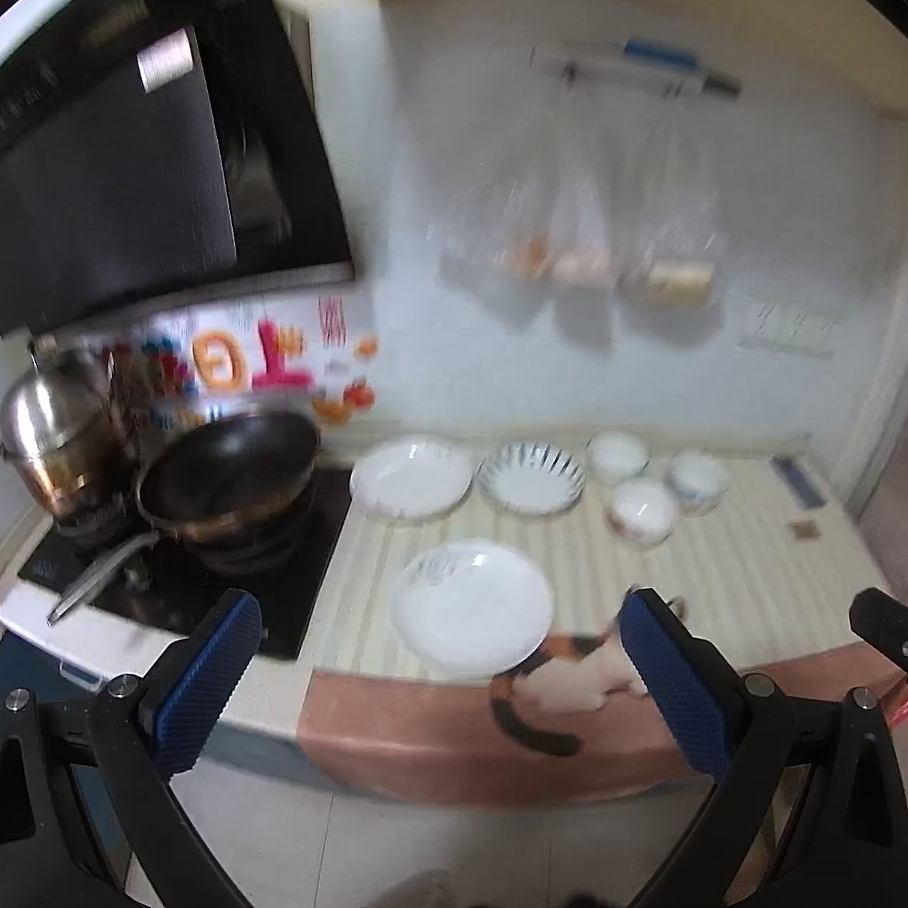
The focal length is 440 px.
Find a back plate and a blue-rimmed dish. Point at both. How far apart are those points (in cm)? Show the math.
Back plate: pixel (411, 475), depth ≈ 79.3 cm
Blue-rimmed dish: pixel (533, 476), depth ≈ 77.8 cm
Offset in the image plane ≈ 21.9 cm
Depth offset = 79.3 - 77.8 = 1.5 cm
Total distance = √(offset in the image plane² + depth offset²) = √(21.9² + 1.5²) = 22.0 cm
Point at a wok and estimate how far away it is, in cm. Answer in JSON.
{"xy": [232, 471], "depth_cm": 69.6}
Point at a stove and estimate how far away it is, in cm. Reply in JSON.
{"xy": [293, 550], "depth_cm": 63.4}
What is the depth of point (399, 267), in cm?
63.9
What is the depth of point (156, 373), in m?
0.770
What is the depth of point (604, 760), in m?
0.422
